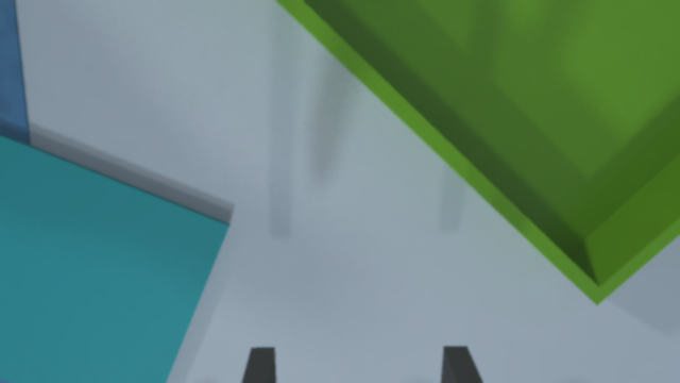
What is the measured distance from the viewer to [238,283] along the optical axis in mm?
154

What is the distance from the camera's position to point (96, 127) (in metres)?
0.138

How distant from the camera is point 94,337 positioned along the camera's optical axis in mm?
155

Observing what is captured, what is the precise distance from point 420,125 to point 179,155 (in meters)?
0.074

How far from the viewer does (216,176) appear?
0.144 m

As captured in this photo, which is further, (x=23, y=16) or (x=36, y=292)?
(x=36, y=292)

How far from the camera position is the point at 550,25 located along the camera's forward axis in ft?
0.431

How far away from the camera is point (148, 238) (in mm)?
146

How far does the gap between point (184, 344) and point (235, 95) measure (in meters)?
0.088

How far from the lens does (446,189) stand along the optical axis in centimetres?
14.8

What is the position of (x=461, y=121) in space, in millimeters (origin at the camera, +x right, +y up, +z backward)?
(37, 21, -138)

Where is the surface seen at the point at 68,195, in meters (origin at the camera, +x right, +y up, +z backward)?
(-0.083, -0.001, -0.141)

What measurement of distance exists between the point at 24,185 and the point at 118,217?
0.094 ft

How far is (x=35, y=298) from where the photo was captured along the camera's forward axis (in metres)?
0.150

